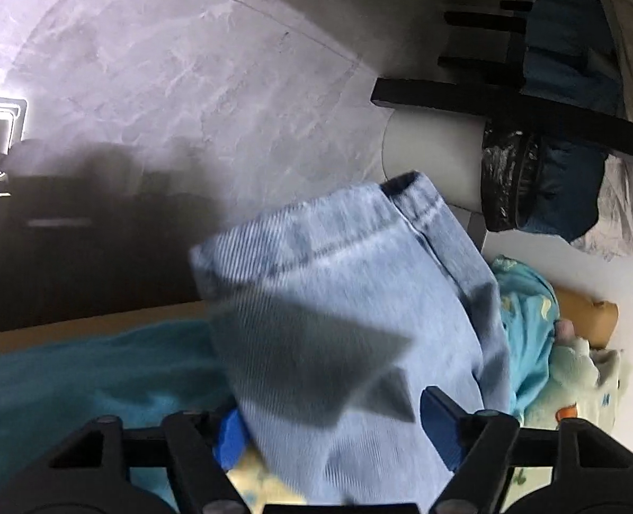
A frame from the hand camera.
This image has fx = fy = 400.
How far away does point <598, 475> sit from the point where this was shot (centimeters)? Leave out the unit. -> 5.4
How far away does point <197, 114> sit from the point where this was shot (centimeters)? Leave out the unit. -> 41.8
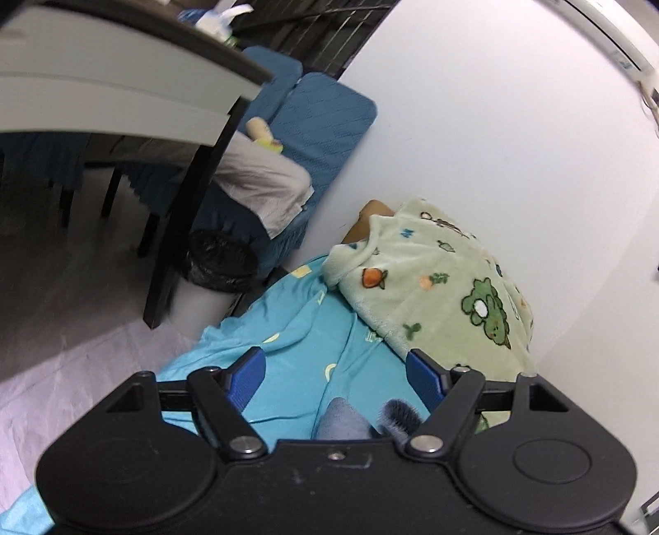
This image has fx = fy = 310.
How far away does point <384, 448> sit from the point where this was shot (centimeters)? Leave out the unit. -> 5.9
How far away does point <265, 214> sit from the point where this was shot (centimeters)? Leave out the unit. -> 76.3
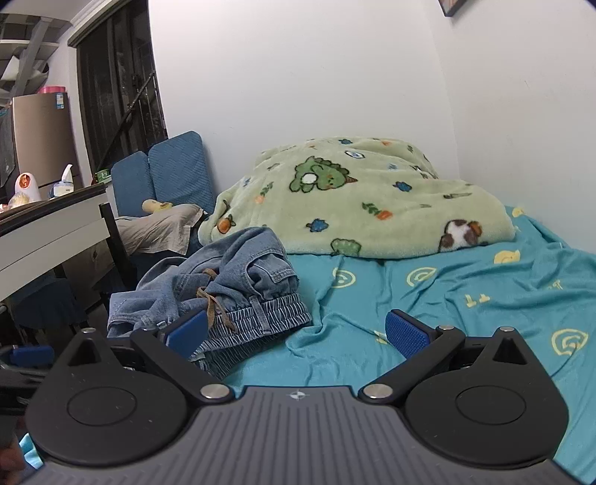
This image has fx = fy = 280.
How far away does point <254, 240> sit from the point where this was shot (centimeters)? Leave out the unit. -> 44.7
How far away does point <282, 277> sit from the point where this was shot (centimeters)? Leave out the unit. -> 38.2
